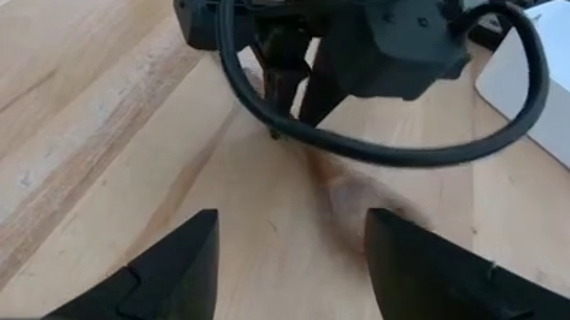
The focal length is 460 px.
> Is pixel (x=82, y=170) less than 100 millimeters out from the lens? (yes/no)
no
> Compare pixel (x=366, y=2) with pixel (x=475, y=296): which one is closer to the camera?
pixel (x=475, y=296)
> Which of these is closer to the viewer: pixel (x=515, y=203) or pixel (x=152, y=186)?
pixel (x=152, y=186)
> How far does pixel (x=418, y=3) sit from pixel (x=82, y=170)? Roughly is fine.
199 millimeters
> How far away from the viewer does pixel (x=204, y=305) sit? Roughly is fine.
86 millimeters
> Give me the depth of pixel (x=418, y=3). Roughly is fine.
228 millimeters
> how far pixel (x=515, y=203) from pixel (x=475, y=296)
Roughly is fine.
346 millimeters
